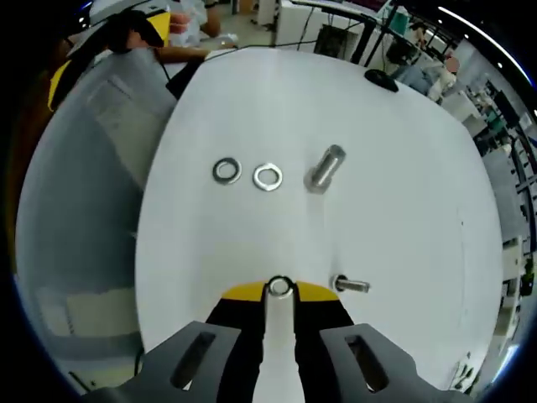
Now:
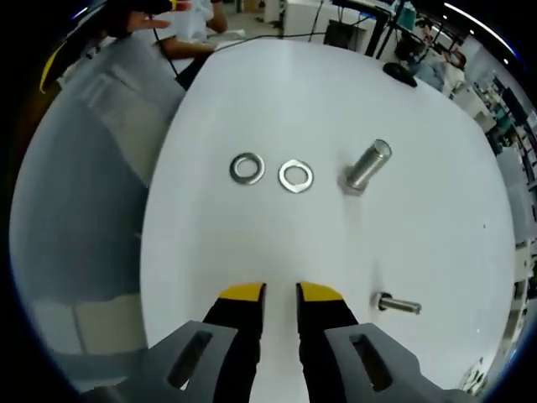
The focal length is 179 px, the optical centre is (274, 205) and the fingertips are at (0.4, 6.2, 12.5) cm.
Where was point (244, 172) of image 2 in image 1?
[224, 174]
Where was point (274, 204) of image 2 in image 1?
[249, 202]
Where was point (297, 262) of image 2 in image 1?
[271, 255]
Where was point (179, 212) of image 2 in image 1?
[171, 210]
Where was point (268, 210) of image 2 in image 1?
[244, 206]
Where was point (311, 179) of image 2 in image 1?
[281, 179]
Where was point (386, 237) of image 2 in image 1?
[347, 229]
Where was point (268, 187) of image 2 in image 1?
[244, 187]
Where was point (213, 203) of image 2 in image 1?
[199, 201]
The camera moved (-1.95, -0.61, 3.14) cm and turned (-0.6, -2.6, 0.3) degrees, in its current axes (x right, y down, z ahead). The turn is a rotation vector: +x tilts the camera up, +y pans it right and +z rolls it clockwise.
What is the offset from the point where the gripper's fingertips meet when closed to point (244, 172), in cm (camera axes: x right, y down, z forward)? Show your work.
In image 1: (224, 174)
Lens distortion: small
Corrected for the turn = (224, 174) rotated by (0.6, 2.6, -0.3) degrees = (232, 173)
Shift in x = 232 - 244 = -12 px
Pixels from centre = 232 - 274 = -42 px
Depth = (focal length * move right - pixels from centre * move ahead) / shift = (179 * (-1.95) - (-42) * 3.14) / (-12) = (-349.05 - (-131.88)) / (-12) = -217.17 / (-12) = 18.1 cm
Right of the camera: about -3.2 cm
Down from the camera: about -3.4 cm
Offset = (right, down, depth) - fingertips = (-3.2, -3.4, 18.1) - (0.4, 6.2, 12.5) = (-3.6, -9.6, 5.6) cm
Between the fingers? no
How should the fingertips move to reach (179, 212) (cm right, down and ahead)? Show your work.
In image 1: (171, 210)
Lens distortion: too large to triangulate
Depth by eye: about 15.7 cm
Right of the camera: about -9.2 cm
Down from the camera: about 0.7 cm
Offset = (right, down, depth) - fingertips = (-9.2, 0.7, 15.7) - (0.4, 6.2, 12.5) = (-9.6, -5.5, 3.2) cm
Between the fingers? no
